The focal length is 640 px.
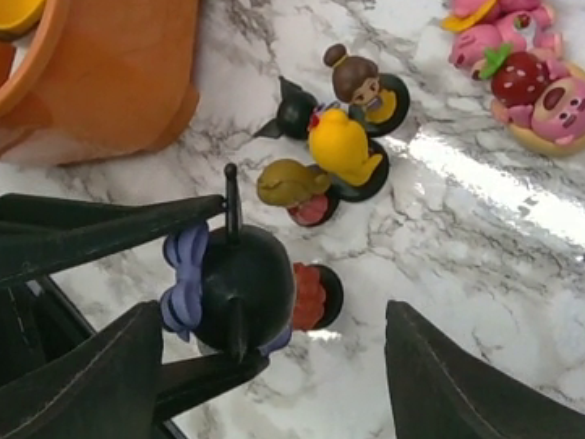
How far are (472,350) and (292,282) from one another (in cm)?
24.5

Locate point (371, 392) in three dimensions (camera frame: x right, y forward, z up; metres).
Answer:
(0.052, 0.415, -0.114)

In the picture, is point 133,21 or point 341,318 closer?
point 341,318

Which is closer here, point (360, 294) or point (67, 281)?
point (360, 294)

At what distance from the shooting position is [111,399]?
0.107 meters

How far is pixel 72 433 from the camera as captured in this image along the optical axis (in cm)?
8.9

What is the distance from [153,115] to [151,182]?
7.4 cm

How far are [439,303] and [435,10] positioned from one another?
0.204m

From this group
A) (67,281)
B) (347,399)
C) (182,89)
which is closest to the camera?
(347,399)

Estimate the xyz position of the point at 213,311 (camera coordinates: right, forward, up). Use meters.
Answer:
(-0.021, 0.166, -0.024)

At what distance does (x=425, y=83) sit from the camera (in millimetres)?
437

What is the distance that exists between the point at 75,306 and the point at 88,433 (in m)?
0.524

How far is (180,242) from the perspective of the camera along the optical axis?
165 mm

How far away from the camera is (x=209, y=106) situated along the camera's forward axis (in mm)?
543

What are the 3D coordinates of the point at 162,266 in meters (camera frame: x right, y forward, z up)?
(-0.109, 0.537, -0.040)

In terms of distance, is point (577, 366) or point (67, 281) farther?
point (67, 281)

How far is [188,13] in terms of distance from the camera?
535 mm

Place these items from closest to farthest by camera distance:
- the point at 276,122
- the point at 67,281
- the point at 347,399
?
the point at 347,399 < the point at 276,122 < the point at 67,281

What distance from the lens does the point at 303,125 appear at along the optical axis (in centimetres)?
45.4

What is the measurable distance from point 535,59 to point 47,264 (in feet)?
0.971

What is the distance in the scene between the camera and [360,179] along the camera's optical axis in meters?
0.434

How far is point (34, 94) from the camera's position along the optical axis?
0.425 metres

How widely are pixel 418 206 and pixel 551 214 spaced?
0.277ft
